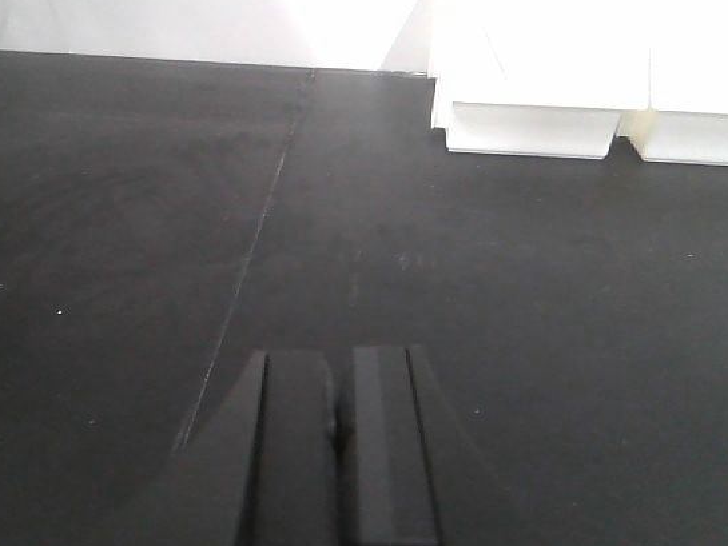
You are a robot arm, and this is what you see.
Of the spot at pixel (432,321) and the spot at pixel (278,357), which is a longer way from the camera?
the spot at pixel (432,321)

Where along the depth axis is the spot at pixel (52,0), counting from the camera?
69.5 cm

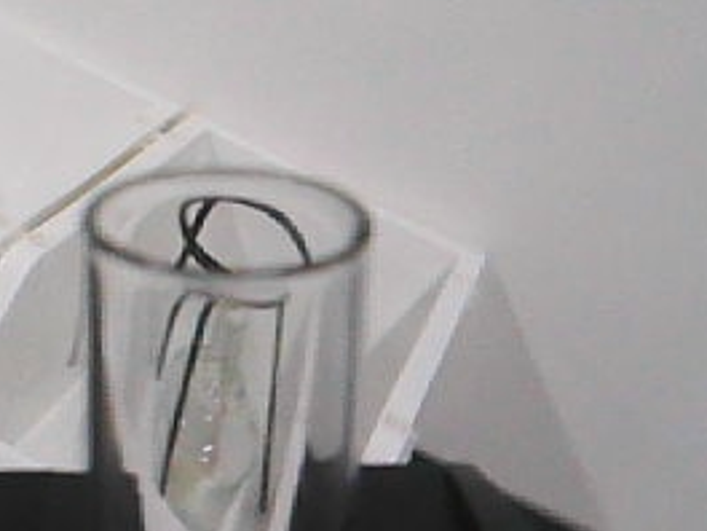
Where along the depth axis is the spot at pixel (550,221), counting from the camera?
61.1 cm

